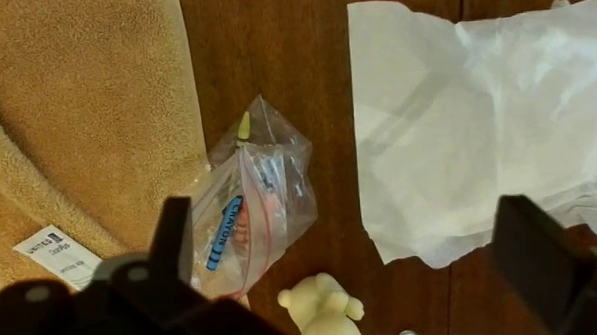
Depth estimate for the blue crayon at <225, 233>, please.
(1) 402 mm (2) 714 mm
1
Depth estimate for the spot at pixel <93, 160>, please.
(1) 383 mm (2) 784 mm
1
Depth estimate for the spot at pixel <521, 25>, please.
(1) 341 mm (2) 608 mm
1
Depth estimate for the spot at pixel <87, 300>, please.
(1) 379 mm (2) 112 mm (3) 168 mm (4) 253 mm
2
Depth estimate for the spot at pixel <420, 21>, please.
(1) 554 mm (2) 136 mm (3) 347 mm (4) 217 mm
3
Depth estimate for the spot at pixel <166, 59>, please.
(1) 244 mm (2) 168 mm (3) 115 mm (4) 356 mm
4
